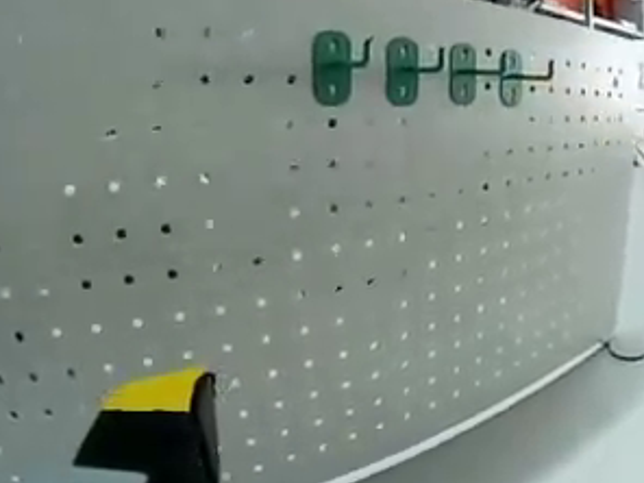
Q1. i need the depth for pixel 175,360
Measure in centimeters. Round it. Answer in a sentence.
A1. It's about 27 centimeters away.

Q2. How far away does pixel 172,455 sit from the point where this was shot (centimeters)? Round it. Answer in a sentence.
A2. Pixel 172,455 sits about 8 centimeters away.

Q3. Measure pixel 381,299 to pixel 616,146, straight line. Measure in centimeters. Round it. Tell me briefly.
A3. Just about 31 centimeters.

